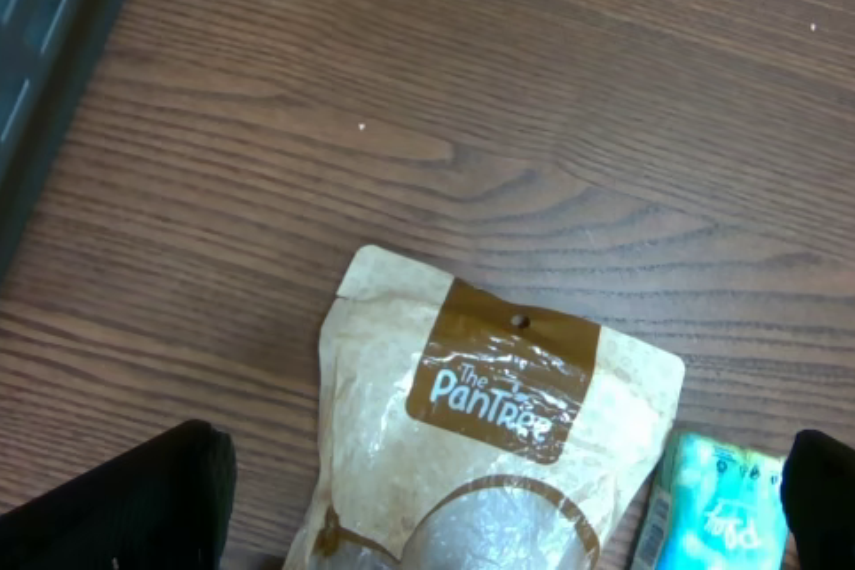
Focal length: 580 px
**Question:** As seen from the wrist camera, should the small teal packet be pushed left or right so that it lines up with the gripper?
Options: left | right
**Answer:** left

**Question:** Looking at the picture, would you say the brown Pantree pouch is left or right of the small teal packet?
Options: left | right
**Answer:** left

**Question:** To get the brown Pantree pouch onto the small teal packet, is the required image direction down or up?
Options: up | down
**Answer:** down

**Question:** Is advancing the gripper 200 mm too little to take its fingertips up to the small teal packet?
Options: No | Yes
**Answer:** No

